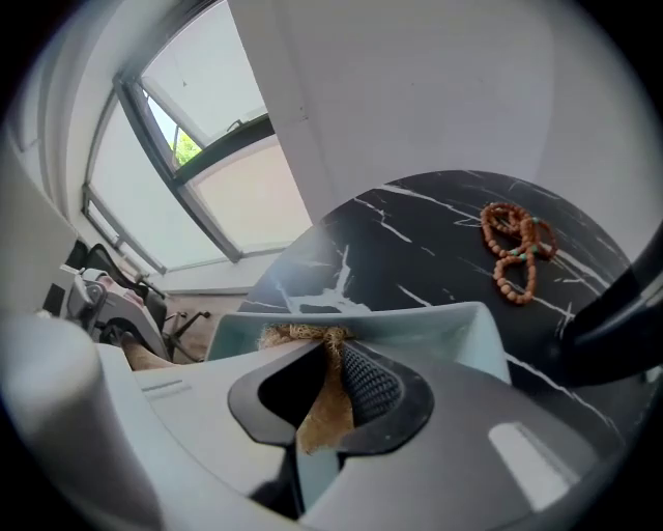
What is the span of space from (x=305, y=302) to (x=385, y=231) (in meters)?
0.123

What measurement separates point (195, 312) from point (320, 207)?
5.271 ft

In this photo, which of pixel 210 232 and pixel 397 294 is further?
pixel 210 232

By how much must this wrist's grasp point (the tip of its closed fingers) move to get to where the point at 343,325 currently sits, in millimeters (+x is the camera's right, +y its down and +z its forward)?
(14, -7, 3)

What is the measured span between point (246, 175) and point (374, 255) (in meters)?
1.001

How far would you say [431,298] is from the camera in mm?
118

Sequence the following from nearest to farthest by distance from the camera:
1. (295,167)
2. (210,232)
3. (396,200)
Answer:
(396,200) → (295,167) → (210,232)

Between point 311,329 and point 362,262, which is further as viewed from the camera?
point 362,262

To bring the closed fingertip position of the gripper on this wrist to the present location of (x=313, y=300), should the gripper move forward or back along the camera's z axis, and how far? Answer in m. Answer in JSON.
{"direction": "forward", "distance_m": 0.041}

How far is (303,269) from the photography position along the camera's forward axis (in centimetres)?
17.8

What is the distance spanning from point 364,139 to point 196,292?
6.339 feet

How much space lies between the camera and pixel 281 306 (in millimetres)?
153

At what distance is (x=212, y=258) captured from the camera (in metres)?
1.431

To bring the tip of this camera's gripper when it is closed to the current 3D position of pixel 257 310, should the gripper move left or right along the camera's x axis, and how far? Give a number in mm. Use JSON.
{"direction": "left", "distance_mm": 75}

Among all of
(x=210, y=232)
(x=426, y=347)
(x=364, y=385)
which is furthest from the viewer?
(x=210, y=232)

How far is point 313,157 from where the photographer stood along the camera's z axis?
426 millimetres

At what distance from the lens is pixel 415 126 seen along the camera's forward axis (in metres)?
0.339

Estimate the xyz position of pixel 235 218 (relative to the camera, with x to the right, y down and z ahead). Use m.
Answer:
(-0.741, -0.339, 1.056)

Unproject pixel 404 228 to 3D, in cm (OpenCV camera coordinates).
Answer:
(8.6, -4.1, 17.7)

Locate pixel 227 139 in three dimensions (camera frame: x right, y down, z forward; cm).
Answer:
(-53.1, -62.0, 57.4)

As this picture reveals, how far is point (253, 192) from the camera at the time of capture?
89.6cm

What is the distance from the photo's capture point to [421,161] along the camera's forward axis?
41.6 cm

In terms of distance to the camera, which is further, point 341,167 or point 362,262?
point 341,167

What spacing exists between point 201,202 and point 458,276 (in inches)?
55.15

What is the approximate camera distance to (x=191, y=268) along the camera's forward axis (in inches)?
60.36

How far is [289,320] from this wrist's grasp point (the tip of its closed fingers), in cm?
2.9

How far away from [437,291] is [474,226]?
11.3cm
